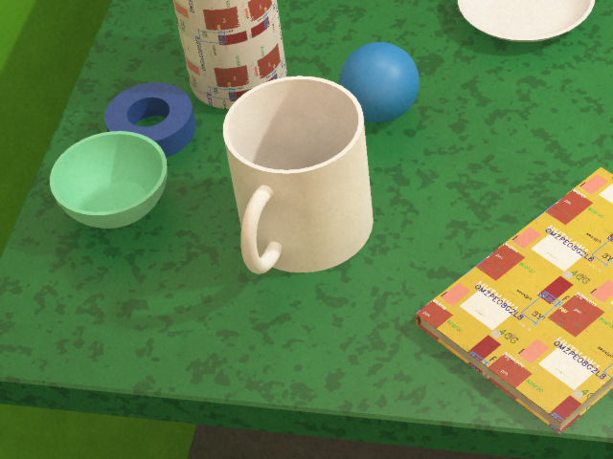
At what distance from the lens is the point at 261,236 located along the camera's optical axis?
984 millimetres

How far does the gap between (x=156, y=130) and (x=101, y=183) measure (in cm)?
5.6

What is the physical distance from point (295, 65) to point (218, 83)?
3.11 inches

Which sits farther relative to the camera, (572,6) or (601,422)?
(572,6)

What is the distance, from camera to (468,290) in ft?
3.134

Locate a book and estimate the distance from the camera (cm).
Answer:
(540, 309), 93.9 cm

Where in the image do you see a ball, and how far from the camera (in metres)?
[381,80], 1.046 metres

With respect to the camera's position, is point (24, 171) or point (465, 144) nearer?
point (465, 144)

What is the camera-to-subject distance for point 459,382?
0.922 m

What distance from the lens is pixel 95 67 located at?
116.3 centimetres

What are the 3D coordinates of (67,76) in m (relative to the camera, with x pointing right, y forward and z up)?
(-0.234, 1.457, 0.151)

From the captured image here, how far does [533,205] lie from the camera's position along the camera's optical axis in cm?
101.8

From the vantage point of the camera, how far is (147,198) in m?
1.011

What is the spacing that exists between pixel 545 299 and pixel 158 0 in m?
0.447

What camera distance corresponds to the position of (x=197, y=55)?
1077mm

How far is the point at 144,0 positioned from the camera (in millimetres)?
1214

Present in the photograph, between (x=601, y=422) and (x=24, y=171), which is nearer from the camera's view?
(x=601, y=422)

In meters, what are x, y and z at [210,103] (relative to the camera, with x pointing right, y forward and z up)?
(-0.072, 1.109, 0.094)

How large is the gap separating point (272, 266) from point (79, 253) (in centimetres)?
14.5
